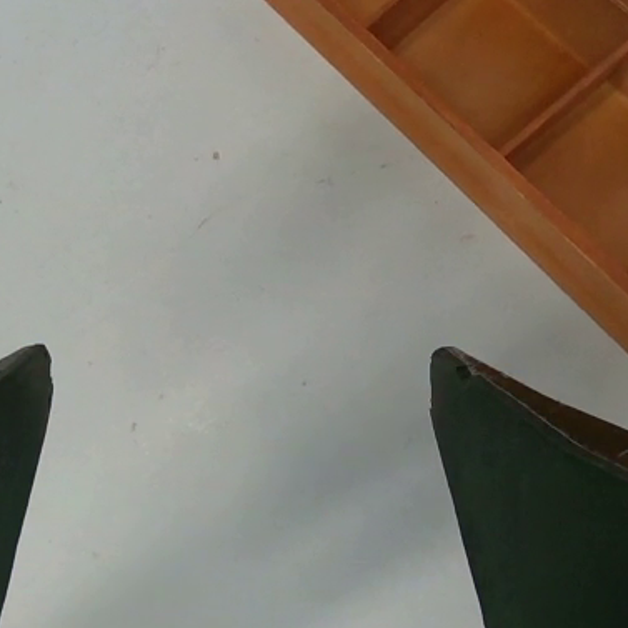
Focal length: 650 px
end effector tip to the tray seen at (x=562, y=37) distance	10.6 inches.
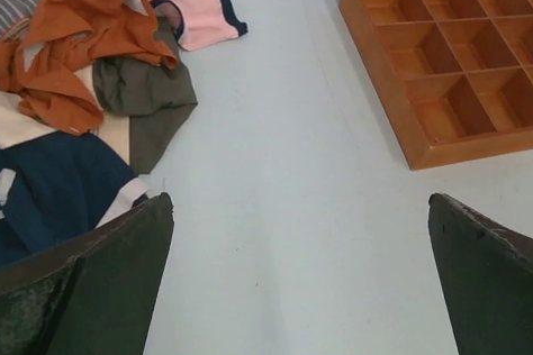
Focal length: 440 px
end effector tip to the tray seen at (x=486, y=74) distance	17.5 inches.
